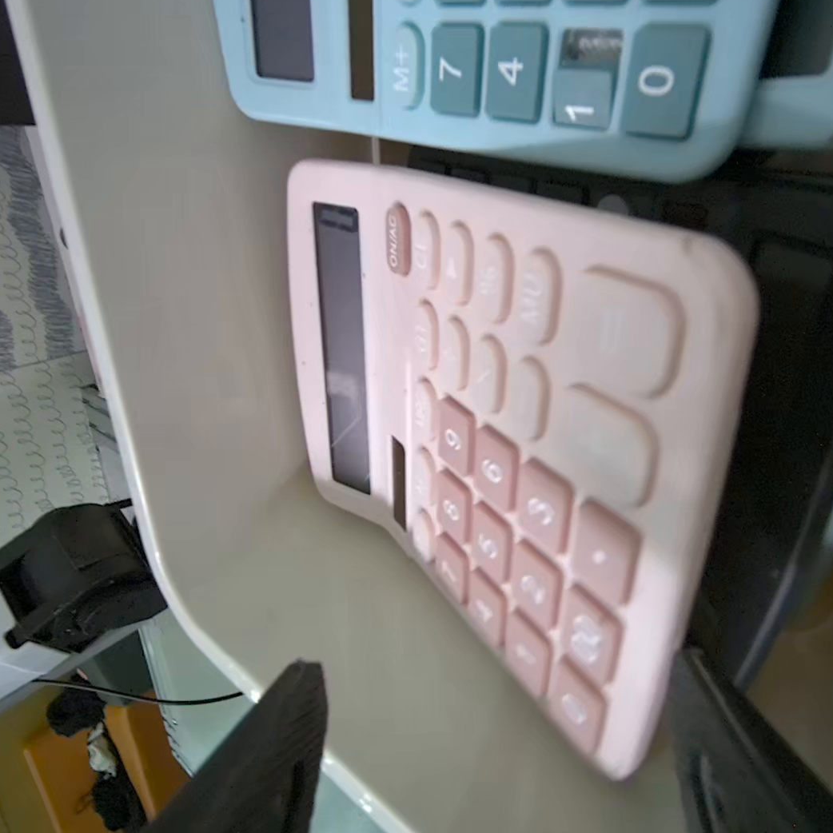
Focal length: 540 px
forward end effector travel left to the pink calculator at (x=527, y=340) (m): 0.047
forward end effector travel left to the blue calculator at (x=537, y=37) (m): 0.070
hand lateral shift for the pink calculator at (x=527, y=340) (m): 0.007 to the right
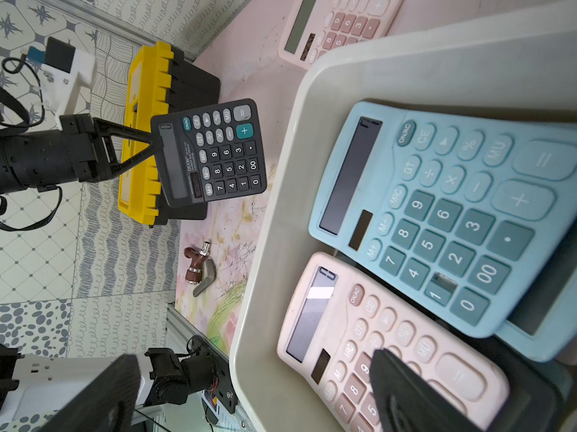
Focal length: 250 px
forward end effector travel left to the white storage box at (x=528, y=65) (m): 0.074
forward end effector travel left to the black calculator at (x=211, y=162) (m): 0.285
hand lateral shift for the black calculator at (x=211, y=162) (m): 0.059 to the left
